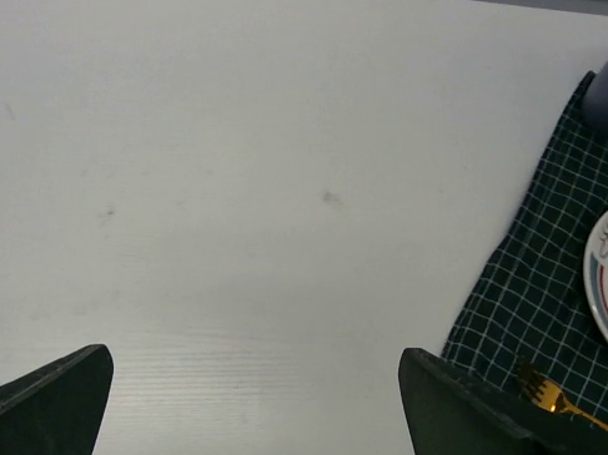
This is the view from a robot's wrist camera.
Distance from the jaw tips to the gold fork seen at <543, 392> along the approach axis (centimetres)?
11.8 centimetres

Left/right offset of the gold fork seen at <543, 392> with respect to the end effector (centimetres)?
right: 23.1 centimetres

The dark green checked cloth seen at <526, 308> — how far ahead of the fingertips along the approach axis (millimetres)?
185 millimetres

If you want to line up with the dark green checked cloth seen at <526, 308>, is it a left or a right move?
right

